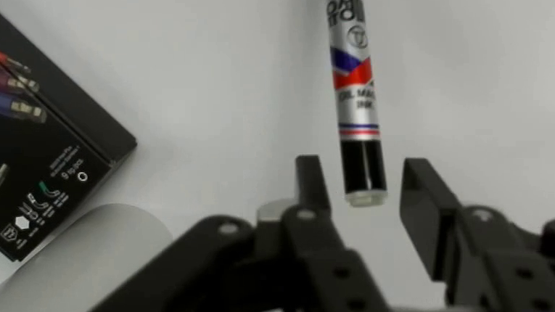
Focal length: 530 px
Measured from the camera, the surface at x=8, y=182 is 283 millimetres away.
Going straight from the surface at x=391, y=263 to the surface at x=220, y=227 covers 209 millimetres.
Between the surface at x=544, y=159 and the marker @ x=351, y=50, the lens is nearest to the marker @ x=351, y=50.
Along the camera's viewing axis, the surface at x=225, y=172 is 300 millimetres out.
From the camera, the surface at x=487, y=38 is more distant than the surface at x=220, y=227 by 134 millimetres.
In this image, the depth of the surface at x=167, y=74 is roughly 282 millimetres.
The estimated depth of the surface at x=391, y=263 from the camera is 309 millimetres.
